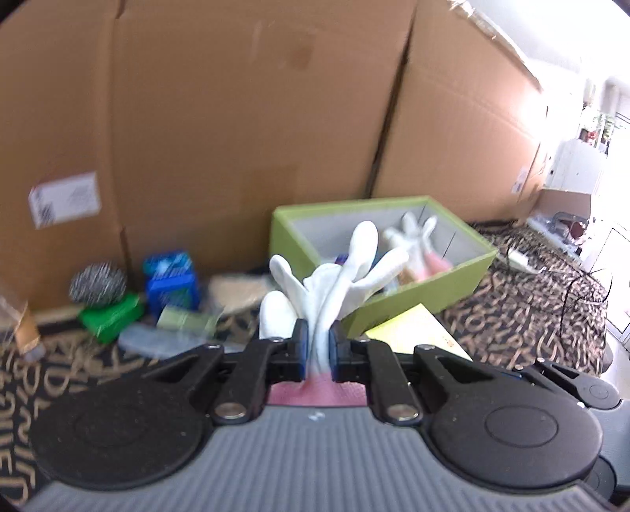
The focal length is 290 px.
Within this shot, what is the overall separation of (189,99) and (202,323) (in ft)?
0.715

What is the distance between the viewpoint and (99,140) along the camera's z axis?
0.200m

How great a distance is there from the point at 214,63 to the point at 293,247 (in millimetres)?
206

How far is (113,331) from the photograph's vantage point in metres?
0.239

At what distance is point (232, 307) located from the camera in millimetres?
321

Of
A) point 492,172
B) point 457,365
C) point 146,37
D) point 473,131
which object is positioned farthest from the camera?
point 492,172

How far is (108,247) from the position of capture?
26.1 cm

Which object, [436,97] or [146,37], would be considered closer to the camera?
[146,37]

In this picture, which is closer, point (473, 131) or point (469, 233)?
point (469, 233)

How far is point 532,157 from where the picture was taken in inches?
27.27

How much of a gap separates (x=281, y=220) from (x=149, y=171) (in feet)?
0.507

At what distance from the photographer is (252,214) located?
0.345 m

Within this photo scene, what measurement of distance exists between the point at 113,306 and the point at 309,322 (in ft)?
0.784

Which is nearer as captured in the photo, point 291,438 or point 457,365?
point 291,438

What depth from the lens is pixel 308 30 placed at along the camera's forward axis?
0.791 ft

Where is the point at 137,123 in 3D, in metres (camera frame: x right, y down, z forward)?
(-0.165, -0.123, 0.213)

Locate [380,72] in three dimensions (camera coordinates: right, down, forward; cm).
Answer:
(8.2, -23.6, 31.6)

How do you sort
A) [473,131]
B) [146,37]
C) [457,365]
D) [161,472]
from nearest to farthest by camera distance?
[161,472]
[457,365]
[146,37]
[473,131]

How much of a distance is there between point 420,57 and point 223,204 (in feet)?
1.096

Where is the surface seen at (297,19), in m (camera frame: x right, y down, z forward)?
(-0.020, -0.242, 0.227)

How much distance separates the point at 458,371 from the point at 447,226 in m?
0.404

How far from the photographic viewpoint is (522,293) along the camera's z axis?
0.461 metres

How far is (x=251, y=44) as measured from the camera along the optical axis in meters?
0.225
